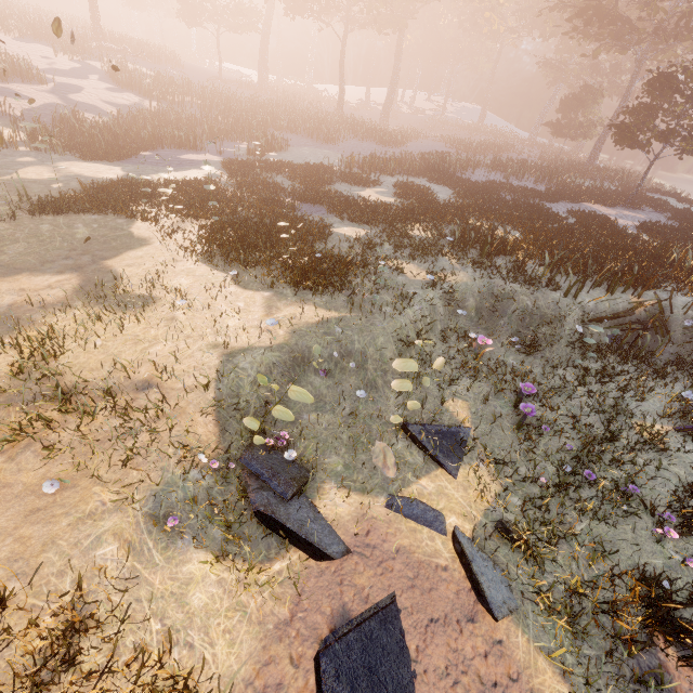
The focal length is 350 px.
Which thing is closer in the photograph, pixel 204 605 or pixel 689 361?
pixel 204 605

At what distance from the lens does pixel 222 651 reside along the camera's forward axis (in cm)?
411

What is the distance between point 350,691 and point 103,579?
3307mm

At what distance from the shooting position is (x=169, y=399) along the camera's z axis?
610 centimetres

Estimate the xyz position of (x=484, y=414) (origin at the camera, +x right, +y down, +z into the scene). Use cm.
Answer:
(303, 149, 761)

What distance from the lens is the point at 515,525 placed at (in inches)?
222

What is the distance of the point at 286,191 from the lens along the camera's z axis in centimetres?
1747

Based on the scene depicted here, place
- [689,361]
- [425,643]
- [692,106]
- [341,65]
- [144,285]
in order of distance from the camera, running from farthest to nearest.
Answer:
[341,65], [692,106], [689,361], [144,285], [425,643]

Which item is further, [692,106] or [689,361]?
[692,106]

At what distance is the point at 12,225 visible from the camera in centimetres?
1075

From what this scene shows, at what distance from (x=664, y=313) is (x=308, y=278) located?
11370 mm

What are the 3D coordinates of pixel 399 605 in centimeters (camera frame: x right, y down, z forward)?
(71, 350, 468)

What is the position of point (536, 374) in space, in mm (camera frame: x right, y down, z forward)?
(4915, 714, 8961)

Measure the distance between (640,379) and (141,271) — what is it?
14.1 m

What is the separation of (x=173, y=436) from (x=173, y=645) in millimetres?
2636

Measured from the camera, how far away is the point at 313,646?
4.24m

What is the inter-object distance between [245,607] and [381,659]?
180 centimetres

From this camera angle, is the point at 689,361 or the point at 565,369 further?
the point at 689,361

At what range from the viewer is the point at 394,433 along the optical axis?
706cm

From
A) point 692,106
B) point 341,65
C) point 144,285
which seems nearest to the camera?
point 144,285

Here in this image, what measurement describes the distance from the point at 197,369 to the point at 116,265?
5572 mm

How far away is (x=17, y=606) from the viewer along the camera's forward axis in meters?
3.91

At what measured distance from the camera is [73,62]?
30484mm
